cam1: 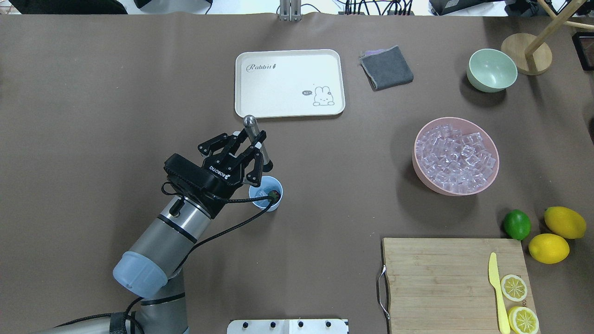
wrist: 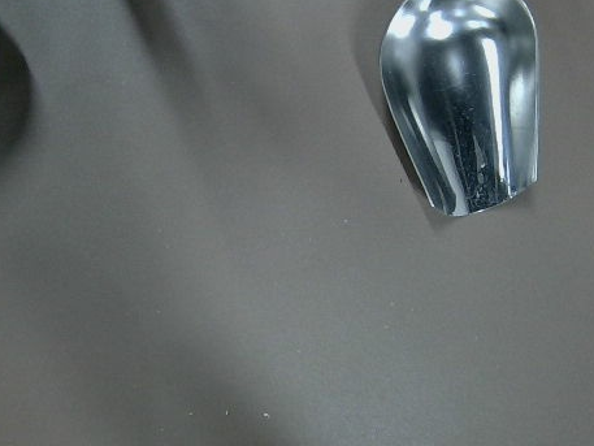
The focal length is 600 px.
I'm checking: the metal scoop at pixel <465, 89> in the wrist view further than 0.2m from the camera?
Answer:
yes
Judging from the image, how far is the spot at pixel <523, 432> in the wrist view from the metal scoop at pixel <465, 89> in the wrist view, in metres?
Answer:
around 0.232m
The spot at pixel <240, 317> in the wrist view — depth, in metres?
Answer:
around 0.401m
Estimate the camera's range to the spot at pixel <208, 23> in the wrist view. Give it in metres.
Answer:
around 0.398m
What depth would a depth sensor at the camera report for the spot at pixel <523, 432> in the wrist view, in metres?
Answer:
around 0.413m
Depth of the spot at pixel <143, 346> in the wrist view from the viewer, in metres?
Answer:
around 0.398m
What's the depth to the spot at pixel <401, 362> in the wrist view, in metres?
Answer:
around 0.408m
